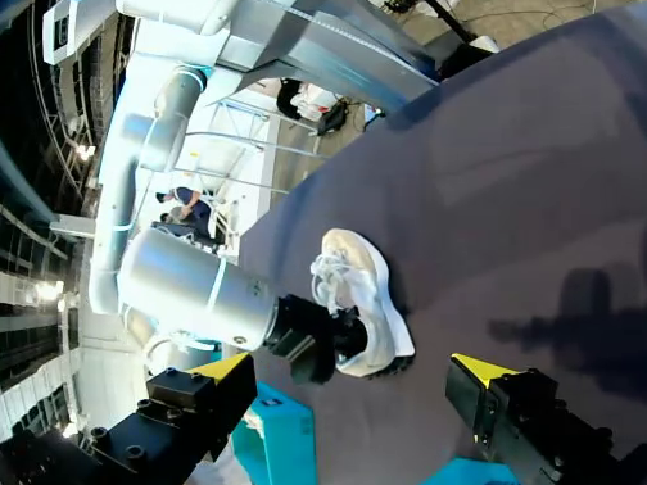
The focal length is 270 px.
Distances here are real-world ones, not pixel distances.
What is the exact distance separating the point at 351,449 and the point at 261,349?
533 mm

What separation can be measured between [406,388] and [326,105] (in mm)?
2411

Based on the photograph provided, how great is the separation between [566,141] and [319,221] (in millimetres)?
574

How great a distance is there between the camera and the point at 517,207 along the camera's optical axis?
11.39 inches

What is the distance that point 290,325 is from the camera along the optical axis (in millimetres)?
318

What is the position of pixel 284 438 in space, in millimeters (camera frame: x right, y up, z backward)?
(-109, -473, -534)

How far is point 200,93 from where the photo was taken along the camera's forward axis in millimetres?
624

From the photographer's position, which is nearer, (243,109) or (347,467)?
(347,467)

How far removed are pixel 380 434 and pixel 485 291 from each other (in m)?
0.332

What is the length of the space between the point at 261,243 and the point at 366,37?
81.3cm

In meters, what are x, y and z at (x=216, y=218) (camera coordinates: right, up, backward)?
(-1.564, 0.354, -3.736)

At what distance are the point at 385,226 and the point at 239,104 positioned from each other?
3.294 metres

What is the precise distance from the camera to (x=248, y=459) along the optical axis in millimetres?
705

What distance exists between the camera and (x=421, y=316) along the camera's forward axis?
0.396 metres

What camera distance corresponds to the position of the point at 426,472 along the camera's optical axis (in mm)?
305

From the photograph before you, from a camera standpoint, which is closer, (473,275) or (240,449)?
(473,275)

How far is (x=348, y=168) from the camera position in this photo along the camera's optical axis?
0.623 metres

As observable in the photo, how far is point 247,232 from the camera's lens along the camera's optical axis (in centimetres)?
122.2

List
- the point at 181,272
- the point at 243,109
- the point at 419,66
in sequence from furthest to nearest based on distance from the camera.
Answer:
the point at 243,109 → the point at 419,66 → the point at 181,272

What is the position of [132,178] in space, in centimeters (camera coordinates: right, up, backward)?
(-44.5, 15.1, -50.4)

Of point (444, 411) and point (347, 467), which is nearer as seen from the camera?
point (444, 411)

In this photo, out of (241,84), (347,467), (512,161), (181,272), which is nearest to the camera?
(181,272)

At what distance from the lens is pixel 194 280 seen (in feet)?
0.886
